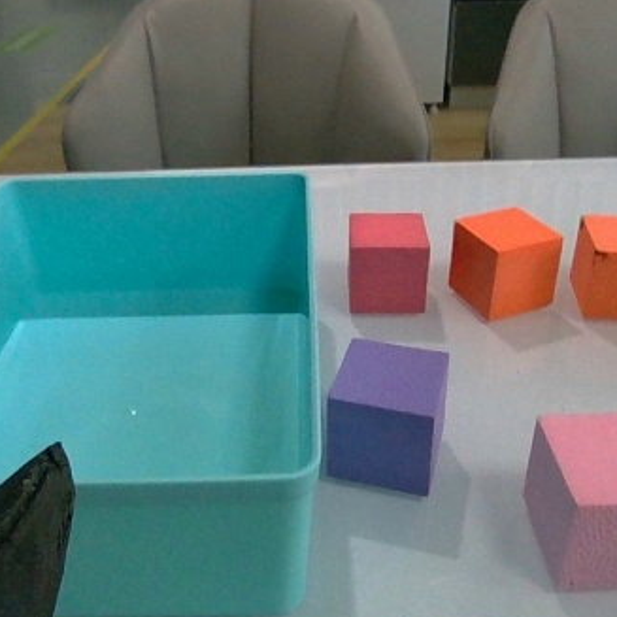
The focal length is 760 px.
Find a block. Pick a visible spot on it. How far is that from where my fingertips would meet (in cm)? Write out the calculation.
Where the fingertips would meet: pixel (357, 437), depth ~ 10.2 cm
Block: pixel (602, 474), depth ~ 34.8 cm
Ahead = object depth - fingertip depth = 34.8 - 10.2 = 24.6 cm
Right of the fingertips ~ 13.6 cm
Down from the fingertips ~ 6.9 cm
Total distance = sqrt(ahead**2 + right**2 + down**2) = sqrt(24.6**2 + 13.6**2 + 6.9**2) = 28.9 cm
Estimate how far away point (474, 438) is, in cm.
46.4
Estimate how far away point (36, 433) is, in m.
0.478
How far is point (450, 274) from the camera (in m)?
0.611
